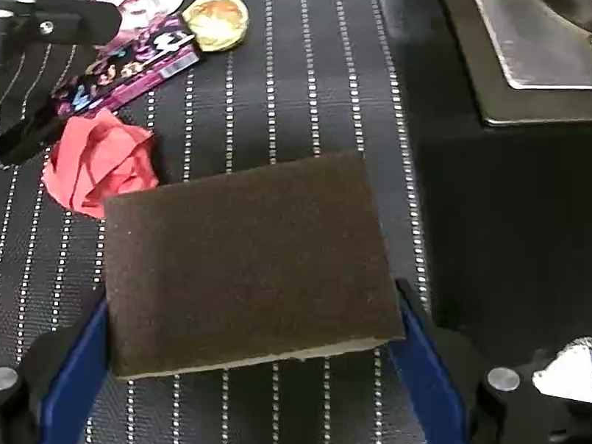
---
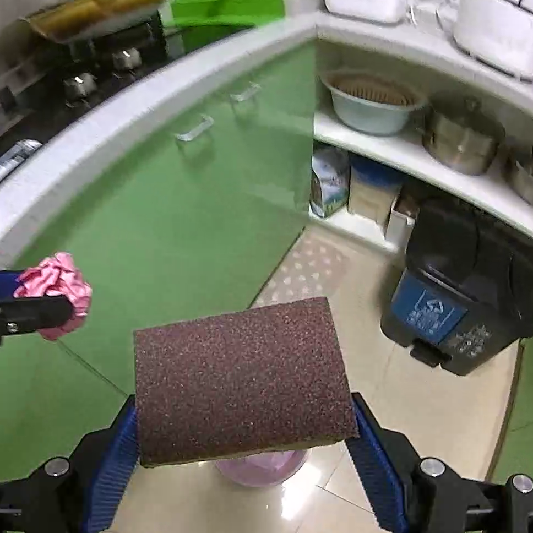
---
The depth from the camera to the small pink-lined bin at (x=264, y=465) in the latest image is 0.755 m.
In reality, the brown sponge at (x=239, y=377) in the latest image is 0.047 m wide.
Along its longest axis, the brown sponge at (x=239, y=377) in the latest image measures 0.069 m.
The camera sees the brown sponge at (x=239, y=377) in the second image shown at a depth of 0.106 m.
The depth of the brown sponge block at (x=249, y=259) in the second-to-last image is 0.105 m.
